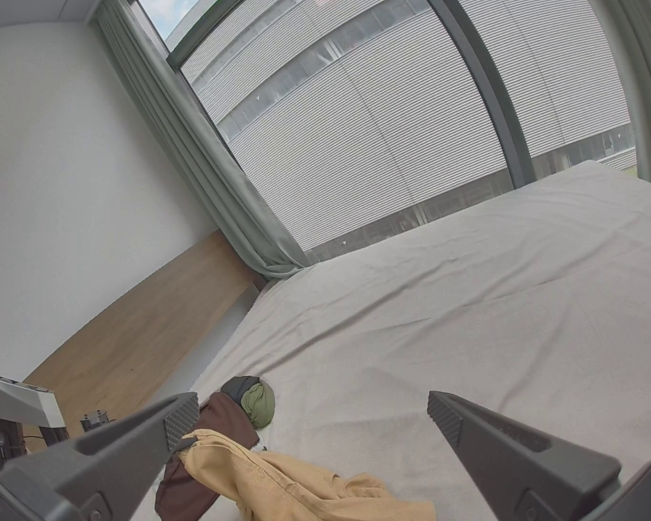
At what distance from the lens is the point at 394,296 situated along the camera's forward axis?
31.10 inches

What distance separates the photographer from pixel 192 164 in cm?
126.6

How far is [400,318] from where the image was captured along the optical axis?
2.235 feet

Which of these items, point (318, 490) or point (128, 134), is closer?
point (318, 490)

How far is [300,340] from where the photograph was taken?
2.737 feet

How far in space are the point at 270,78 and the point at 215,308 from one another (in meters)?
1.265

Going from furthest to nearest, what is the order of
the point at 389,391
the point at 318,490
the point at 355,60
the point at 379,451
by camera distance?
the point at 355,60 → the point at 389,391 → the point at 379,451 → the point at 318,490

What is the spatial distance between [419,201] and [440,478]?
1.207 metres

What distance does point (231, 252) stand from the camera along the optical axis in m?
1.460

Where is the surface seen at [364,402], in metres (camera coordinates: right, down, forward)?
(0.089, 0.312, 0.497)

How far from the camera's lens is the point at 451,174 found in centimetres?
115.5

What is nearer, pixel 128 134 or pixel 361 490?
pixel 361 490

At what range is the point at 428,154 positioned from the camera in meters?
1.143

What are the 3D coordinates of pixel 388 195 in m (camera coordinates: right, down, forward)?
(0.336, -0.348, 1.280)

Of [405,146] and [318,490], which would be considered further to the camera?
[405,146]

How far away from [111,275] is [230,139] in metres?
0.987

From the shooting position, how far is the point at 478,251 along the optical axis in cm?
74.5

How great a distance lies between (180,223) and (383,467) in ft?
4.730

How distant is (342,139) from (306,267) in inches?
30.03

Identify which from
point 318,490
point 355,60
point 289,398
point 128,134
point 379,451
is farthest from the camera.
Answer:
point 128,134

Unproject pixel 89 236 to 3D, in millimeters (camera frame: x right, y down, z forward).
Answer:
(-1058, -120, 834)

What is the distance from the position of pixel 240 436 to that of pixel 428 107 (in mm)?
1483

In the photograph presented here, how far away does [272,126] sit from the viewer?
1.247 meters
